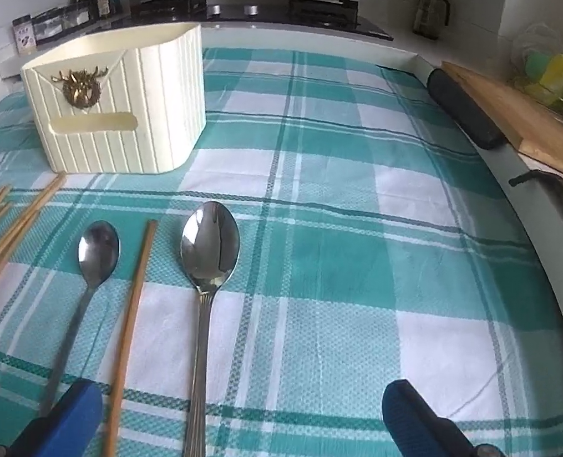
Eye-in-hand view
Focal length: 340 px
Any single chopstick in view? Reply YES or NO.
YES

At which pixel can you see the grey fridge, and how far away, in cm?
no grey fridge in view

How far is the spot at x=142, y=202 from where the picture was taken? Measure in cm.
27.4 centimeters

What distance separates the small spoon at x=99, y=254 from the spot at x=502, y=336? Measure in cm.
29.7 centimeters

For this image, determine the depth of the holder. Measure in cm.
25.2 centimeters

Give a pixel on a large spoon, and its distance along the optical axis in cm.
x=205, y=313, 19.9 centimeters

